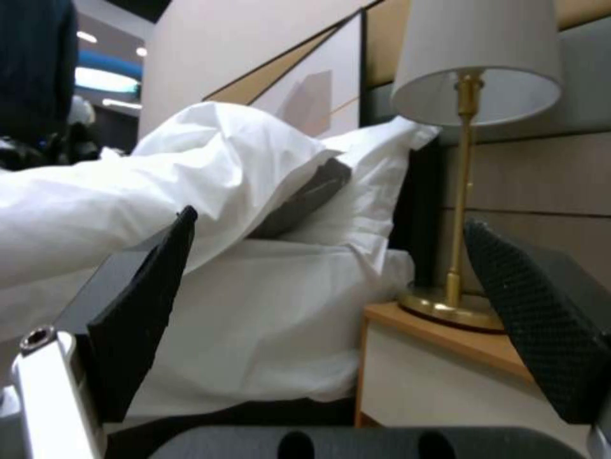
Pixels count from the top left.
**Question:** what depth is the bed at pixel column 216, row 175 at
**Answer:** Roughly 45.0 cm.

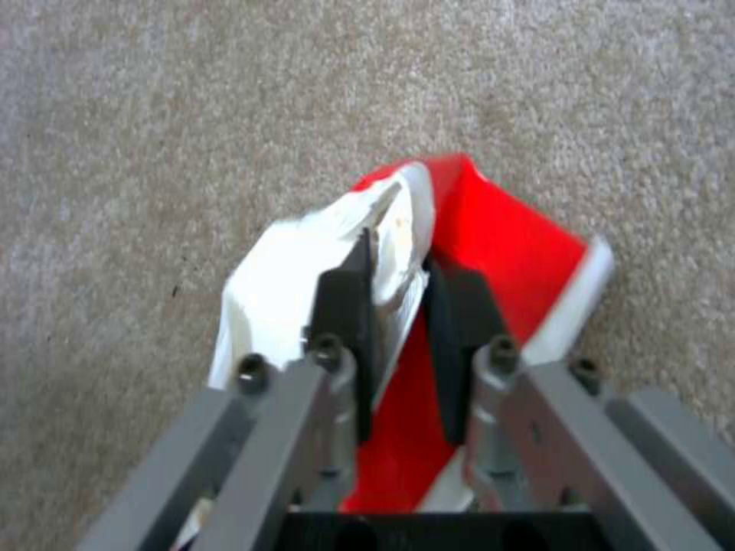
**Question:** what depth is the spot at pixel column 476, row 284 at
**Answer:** Roughly 9.7 cm.

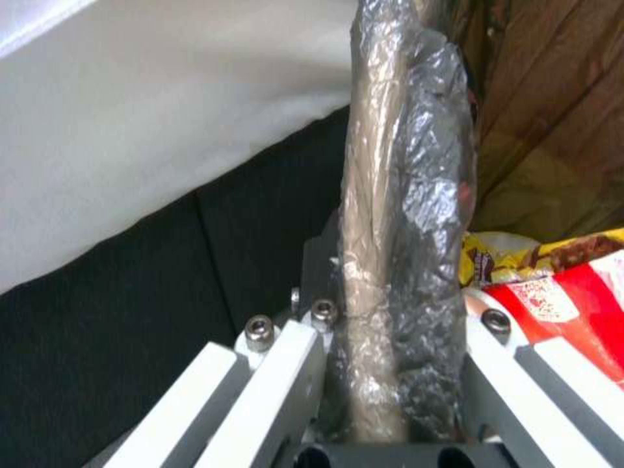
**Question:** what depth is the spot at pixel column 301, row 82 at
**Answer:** Roughly 17.5 cm.

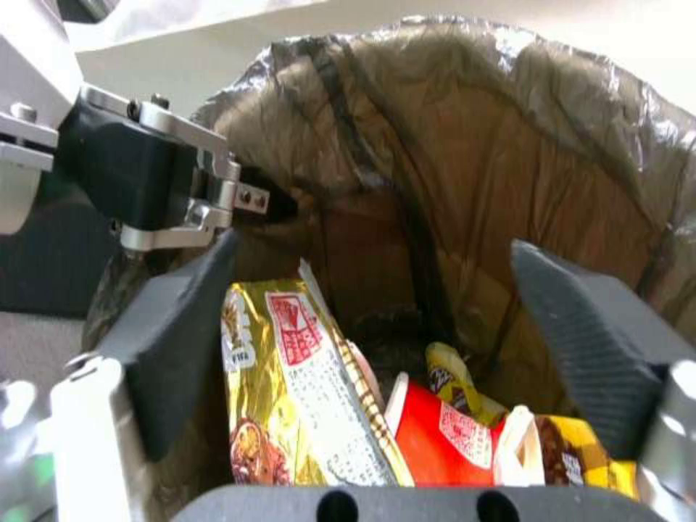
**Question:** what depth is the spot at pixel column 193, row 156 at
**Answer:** Roughly 15.1 cm.

